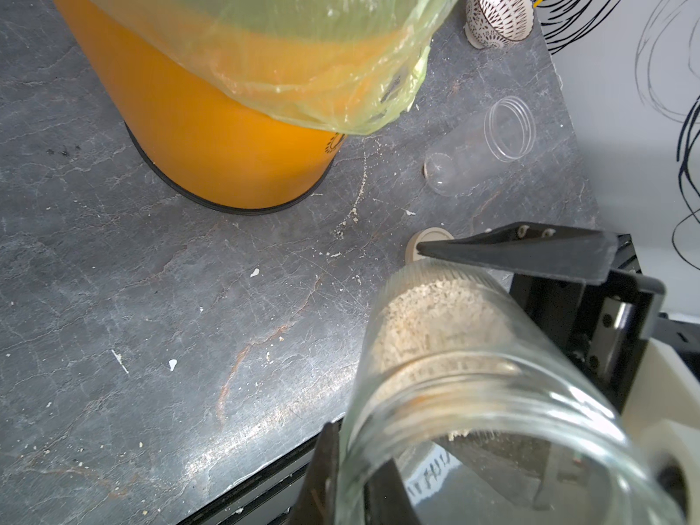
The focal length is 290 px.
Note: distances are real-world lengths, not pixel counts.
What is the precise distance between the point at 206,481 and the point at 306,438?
105 mm

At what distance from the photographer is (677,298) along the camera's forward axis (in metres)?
0.563

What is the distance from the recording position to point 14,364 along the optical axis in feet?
0.829

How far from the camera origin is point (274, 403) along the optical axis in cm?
32.5

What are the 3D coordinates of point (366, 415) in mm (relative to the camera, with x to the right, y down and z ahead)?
(5, 42, 85)

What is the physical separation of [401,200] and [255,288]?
0.728ft

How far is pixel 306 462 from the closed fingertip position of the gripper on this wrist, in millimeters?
291

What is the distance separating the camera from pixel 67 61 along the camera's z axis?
28.8 centimetres

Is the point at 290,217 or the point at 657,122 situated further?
the point at 657,122

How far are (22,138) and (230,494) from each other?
1.240 ft

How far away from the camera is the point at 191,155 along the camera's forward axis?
21.5cm

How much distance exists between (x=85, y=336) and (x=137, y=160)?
167 mm

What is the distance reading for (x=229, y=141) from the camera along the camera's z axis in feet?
0.607

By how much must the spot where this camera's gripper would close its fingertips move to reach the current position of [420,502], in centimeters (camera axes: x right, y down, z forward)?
(2.3, 2.3, 0.1)

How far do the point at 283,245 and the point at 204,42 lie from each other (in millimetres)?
245

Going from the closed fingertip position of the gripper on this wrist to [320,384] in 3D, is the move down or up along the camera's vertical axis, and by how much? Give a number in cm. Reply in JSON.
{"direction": "down", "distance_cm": 8.3}

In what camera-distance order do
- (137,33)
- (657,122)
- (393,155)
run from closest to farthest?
(137,33) < (393,155) < (657,122)

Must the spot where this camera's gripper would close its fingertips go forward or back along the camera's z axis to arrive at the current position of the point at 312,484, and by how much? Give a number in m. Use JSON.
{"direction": "back", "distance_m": 0.028}

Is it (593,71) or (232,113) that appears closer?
(232,113)

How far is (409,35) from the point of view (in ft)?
0.382

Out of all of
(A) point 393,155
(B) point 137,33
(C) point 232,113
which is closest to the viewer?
(B) point 137,33

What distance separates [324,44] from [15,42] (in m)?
0.363

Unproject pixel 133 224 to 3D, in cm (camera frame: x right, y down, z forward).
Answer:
(-21.7, -3.6, 29.4)

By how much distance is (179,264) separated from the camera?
30.5 centimetres

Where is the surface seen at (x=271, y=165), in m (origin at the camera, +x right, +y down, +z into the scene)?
(-0.060, -0.069, 0.225)

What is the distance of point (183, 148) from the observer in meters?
0.208

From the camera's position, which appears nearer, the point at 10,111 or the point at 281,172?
the point at 281,172
